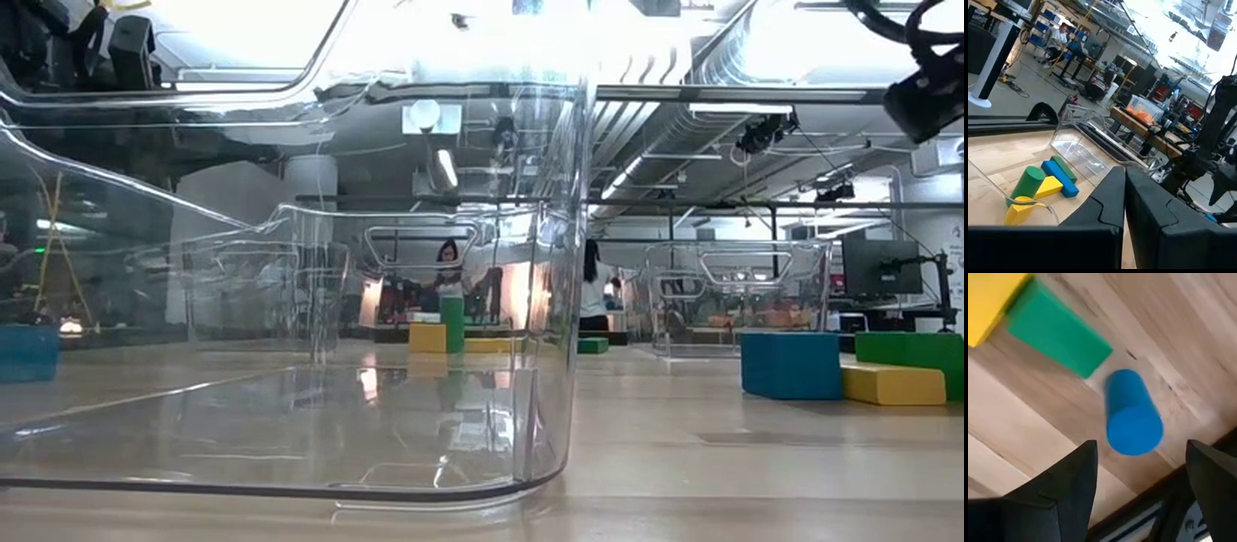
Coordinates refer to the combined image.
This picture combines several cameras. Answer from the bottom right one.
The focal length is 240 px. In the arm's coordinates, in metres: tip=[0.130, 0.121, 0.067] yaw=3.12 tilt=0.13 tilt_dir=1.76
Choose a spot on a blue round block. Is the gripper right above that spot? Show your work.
Blue round block: pixel (1132, 415)
Going straight down, the gripper lands at: (1140, 424)
Gap right in the image ≈ -0.003 m
Gap up in the image ≈ 0.005 m
Image right, in the arm's axes = (cos(yaw), sin(yaw)) = (cos(3.12), sin(3.12)) = (-1.000, 0.022)
Image up, in the arm's axes = (-sin(yaw), cos(yaw)) = (-0.022, -1.000)
Move = gap right × image right + gap up × image up = -0.003 × (-1.000, 0.022) + 0.005 × (-0.022, -1.000) = (0.003, -0.005) m
Goal = tip + move = (0.130, 0.121) + (0.003, -0.005) = (0.133, 0.116) m
Length of the move = √(0.003² + (-0.005)²) = 0.006 m
Lined up (within 0.02 m)? 0.006 < 0.02, so yes
